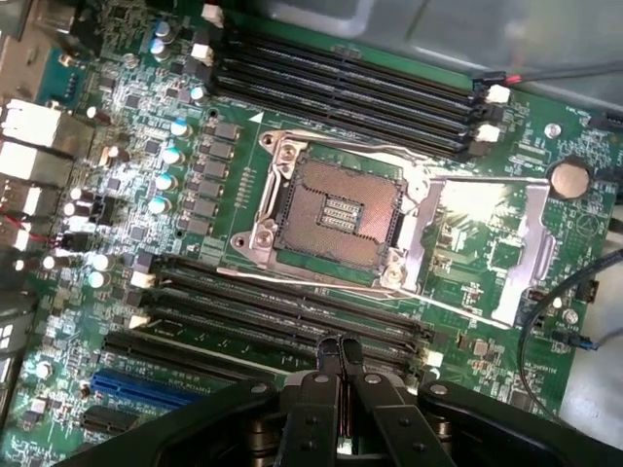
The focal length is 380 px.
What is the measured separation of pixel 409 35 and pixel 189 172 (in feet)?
0.430

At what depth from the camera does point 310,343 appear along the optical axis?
7.87 inches

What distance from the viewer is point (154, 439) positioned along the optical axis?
3.07 inches

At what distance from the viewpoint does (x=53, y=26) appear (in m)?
0.178

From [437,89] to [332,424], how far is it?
0.178 m

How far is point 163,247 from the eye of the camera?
0.202 meters

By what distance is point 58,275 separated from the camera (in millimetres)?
202

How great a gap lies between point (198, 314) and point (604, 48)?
0.716ft

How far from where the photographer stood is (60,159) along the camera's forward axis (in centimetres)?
19.1

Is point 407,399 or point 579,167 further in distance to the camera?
point 579,167

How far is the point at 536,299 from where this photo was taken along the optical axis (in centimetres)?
18.9

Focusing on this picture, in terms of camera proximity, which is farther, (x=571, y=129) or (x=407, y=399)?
(x=571, y=129)

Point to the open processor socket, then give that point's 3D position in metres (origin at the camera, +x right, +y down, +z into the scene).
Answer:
(336,209), at (0.013, -0.015, 0.202)

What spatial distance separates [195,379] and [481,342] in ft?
0.504

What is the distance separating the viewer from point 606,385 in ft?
0.675

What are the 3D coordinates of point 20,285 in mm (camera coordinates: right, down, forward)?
(-153, 25, 200)

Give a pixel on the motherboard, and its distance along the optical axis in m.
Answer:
[117, 195], 0.202 m

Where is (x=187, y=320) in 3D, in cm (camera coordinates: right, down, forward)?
(-6.3, 4.2, 19.5)

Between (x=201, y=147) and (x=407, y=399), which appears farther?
(x=201, y=147)
